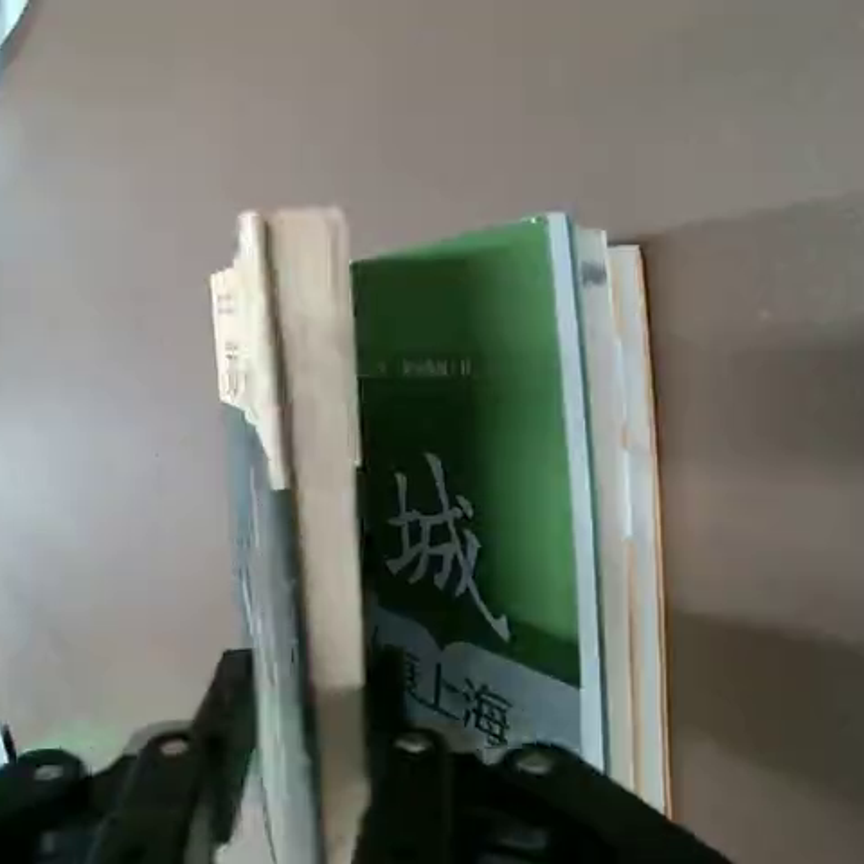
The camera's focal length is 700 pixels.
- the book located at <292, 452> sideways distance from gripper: Left by 0.2 centimeters
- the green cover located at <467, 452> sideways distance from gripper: Right by 3.9 centimeters
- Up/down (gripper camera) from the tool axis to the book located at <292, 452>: Up
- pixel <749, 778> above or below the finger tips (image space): Below
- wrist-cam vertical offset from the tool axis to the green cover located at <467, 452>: Up by 4.6 centimeters
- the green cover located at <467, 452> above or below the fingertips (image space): Above
